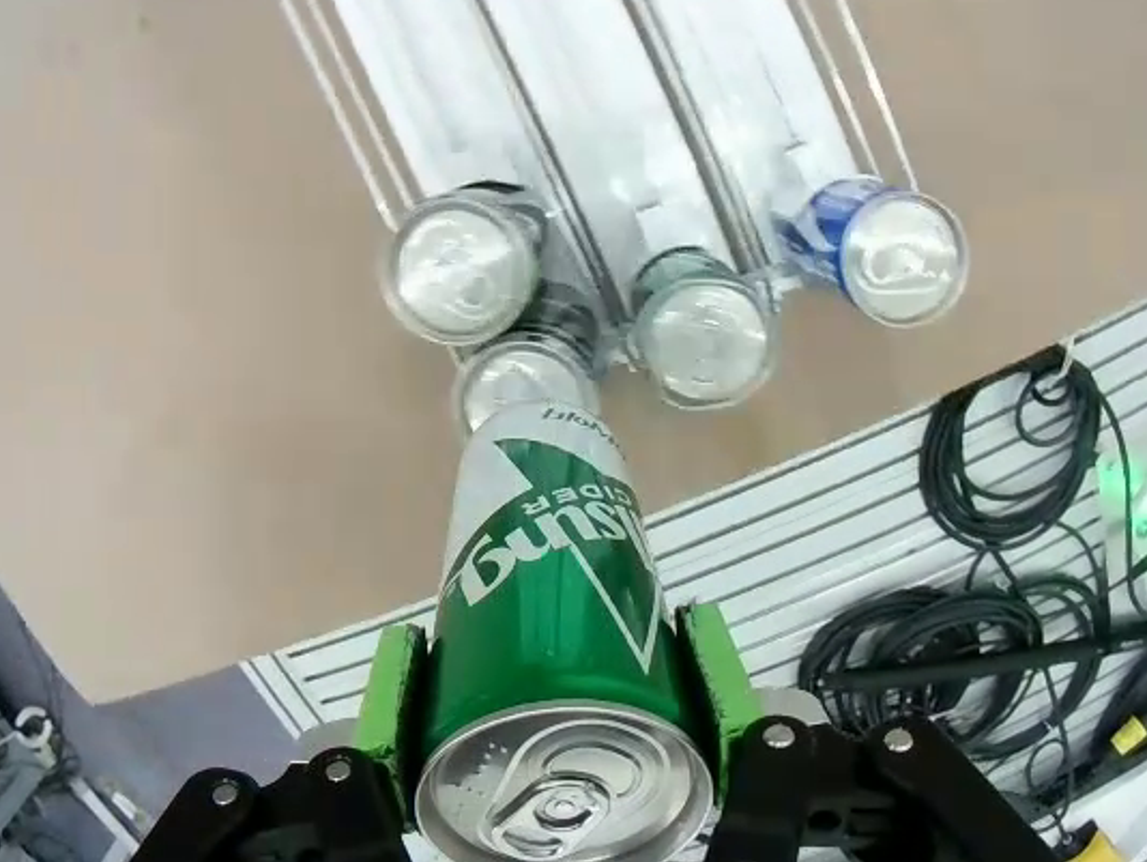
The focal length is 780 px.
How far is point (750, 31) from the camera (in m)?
0.363
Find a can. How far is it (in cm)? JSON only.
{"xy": [563, 779], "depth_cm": 11.9}
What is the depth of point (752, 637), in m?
0.661
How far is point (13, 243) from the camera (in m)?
0.420
